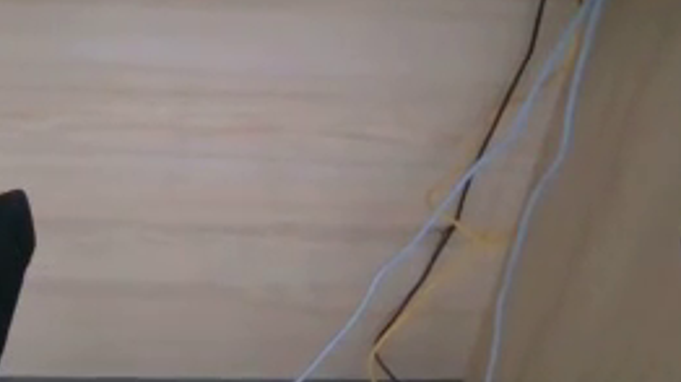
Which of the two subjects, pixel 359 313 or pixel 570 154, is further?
pixel 359 313

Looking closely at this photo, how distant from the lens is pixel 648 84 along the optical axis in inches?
30.83

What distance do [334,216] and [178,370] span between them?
1.275 feet

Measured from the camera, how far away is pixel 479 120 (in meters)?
1.013

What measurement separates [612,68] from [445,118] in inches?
8.27

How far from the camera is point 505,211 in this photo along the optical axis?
110.6 centimetres

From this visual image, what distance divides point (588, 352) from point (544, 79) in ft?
0.970

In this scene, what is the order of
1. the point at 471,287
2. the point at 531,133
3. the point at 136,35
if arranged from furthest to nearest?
the point at 471,287 > the point at 531,133 > the point at 136,35

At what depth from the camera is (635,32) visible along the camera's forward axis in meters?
0.810

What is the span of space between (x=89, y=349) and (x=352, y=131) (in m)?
0.542

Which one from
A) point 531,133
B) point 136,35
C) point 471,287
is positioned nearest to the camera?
point 136,35

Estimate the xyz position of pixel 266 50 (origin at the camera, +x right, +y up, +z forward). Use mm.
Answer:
(-77, 147, 938)

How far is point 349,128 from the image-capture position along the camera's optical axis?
1.013 meters

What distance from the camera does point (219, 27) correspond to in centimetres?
91.6

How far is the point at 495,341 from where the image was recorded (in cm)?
118.8

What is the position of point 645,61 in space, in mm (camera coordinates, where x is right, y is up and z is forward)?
(273, 113, 791)

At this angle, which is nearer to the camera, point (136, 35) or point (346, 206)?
point (136, 35)

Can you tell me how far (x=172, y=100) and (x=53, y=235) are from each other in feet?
0.888

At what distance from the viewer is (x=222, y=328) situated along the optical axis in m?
1.236

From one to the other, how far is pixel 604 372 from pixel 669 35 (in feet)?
1.063

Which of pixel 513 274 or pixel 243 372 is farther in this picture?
pixel 243 372

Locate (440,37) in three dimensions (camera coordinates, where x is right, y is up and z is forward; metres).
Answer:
(0.108, 0.160, 0.939)

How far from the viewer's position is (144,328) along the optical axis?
1227 millimetres
